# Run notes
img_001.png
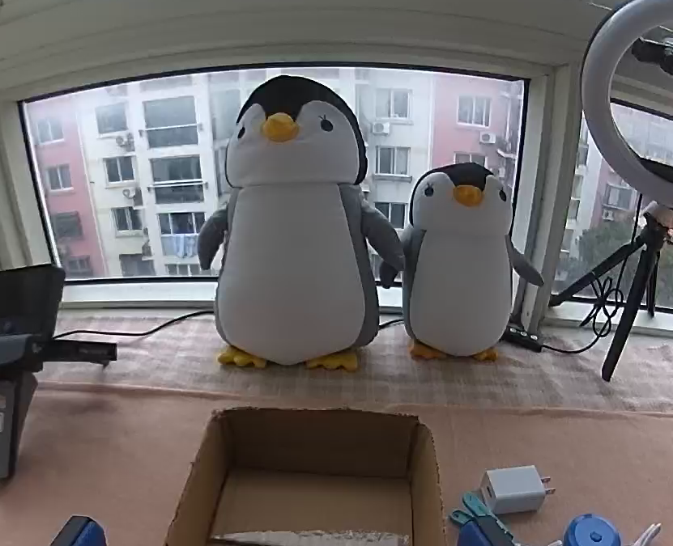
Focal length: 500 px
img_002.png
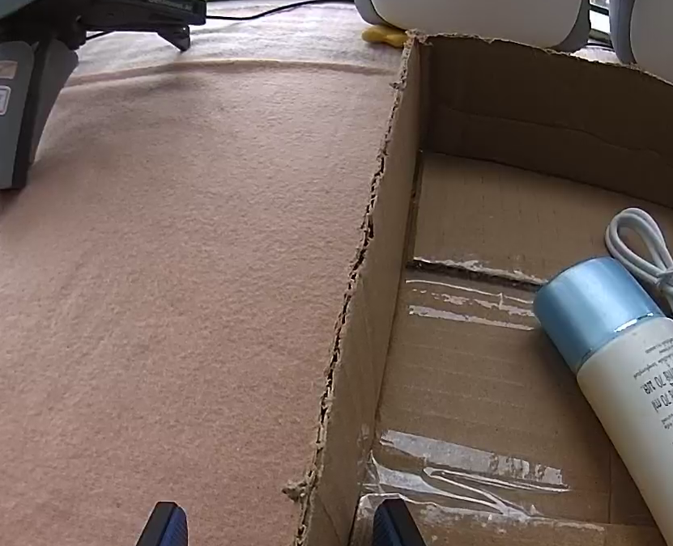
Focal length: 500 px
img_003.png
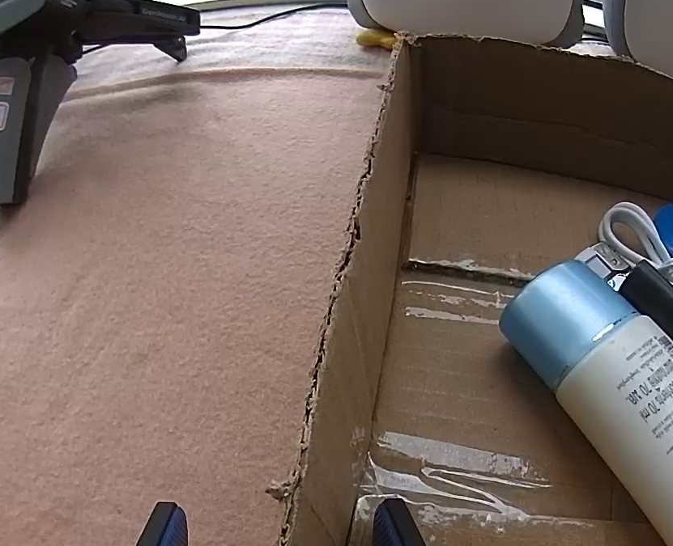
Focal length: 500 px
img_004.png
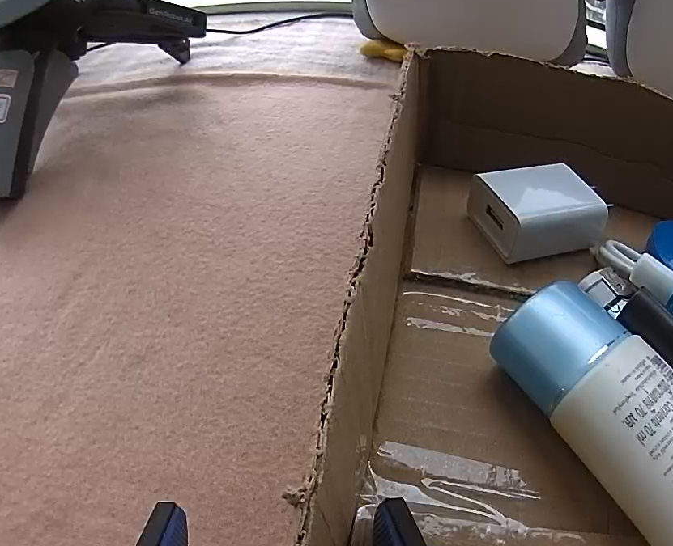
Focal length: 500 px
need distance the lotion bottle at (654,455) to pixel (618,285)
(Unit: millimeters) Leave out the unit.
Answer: 72
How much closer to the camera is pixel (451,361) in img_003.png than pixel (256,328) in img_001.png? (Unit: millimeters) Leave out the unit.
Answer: 325
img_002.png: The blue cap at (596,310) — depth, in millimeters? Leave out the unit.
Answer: 130
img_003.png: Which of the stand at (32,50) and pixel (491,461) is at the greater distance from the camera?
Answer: stand at (32,50)
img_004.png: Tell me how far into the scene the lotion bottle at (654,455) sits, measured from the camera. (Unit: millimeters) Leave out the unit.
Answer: 98
